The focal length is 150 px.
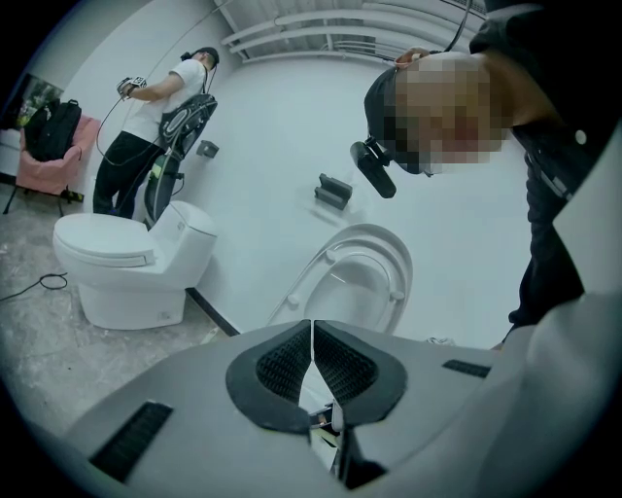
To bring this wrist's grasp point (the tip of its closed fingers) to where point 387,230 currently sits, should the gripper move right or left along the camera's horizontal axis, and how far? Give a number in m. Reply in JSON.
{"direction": "right", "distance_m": 0.277}

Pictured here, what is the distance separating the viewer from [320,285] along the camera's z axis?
0.514 metres

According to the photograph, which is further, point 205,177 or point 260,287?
point 205,177

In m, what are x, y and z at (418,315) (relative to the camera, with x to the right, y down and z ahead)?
(0.524, 0.326, 0.581)

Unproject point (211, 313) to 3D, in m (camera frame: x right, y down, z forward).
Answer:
(-0.675, 0.443, 0.835)

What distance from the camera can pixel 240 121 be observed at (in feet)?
3.041

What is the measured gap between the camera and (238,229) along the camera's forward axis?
2.739ft

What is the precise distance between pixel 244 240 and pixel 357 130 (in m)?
0.950

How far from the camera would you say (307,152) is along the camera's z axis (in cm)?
77.4

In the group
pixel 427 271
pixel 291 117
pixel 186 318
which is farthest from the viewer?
pixel 291 117

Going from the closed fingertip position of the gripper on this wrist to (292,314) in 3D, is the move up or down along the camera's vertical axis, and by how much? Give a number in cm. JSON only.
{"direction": "down", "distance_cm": 17.1}

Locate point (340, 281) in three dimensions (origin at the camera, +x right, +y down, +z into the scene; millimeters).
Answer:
(108, 119, 515)

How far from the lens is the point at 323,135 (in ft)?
2.498

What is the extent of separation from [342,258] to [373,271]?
0.411 feet

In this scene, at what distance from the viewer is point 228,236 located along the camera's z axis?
847 mm

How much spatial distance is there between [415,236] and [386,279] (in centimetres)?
33.8

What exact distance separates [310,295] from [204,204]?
1.018m

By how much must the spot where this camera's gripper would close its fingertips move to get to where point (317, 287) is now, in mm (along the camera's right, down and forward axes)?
(16, 85, 401)

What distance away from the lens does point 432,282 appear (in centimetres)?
57.9

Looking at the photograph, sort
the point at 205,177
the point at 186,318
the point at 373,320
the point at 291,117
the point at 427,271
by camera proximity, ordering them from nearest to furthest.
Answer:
the point at 373,320 < the point at 427,271 < the point at 186,318 < the point at 291,117 < the point at 205,177

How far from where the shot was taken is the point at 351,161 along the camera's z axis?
714 mm

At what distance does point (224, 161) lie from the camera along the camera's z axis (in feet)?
3.002

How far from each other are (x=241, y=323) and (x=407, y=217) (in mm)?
1098

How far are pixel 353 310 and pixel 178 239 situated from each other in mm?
766

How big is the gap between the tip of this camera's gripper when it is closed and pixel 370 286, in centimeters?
43.2

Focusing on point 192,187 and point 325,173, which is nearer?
point 325,173
